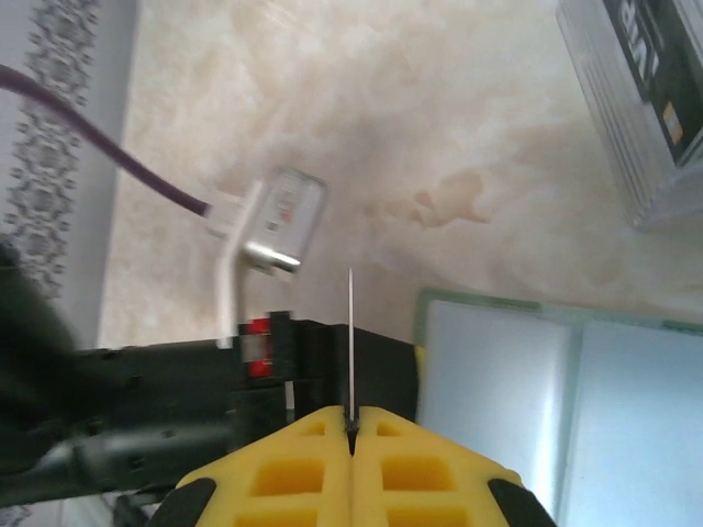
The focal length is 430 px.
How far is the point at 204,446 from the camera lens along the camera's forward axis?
0.154m

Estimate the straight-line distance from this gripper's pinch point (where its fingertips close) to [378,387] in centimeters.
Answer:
7.4

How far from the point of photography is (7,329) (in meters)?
0.114

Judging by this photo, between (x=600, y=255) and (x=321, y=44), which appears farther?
(x=321, y=44)

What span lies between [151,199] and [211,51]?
0.177m

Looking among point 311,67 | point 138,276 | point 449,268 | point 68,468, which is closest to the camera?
point 68,468

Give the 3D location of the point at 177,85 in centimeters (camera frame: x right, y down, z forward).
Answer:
(-19.1, -20.1, 47.0)

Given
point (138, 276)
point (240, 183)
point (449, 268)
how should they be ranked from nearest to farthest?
point (449, 268)
point (240, 183)
point (138, 276)

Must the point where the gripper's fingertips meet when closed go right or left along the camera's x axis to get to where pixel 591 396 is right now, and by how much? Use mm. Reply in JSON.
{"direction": "right", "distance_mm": 89}

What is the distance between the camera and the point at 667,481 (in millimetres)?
141

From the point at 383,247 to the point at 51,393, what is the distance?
0.544ft

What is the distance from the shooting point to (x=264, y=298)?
319 mm

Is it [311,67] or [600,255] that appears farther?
[311,67]

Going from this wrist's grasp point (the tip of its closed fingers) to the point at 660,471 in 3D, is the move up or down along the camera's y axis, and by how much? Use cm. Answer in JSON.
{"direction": "down", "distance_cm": 3.2}

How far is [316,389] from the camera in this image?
0.161 meters

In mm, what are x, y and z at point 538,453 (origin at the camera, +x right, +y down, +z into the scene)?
(75, 75, 172)

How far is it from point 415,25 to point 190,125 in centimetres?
27.7

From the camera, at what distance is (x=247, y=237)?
0.168m

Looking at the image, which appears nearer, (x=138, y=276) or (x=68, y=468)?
(x=68, y=468)

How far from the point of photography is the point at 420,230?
0.229 metres

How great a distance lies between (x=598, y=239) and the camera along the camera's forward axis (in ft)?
0.556

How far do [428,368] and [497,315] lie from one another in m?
0.044

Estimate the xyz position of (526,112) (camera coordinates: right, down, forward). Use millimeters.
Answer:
(79, -71, 195)

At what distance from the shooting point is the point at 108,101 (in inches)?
24.27

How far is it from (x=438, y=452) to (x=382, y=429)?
0.013m

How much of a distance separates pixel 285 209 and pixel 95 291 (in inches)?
21.83

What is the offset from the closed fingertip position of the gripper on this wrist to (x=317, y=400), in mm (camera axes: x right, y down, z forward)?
(-13, 13, 66)
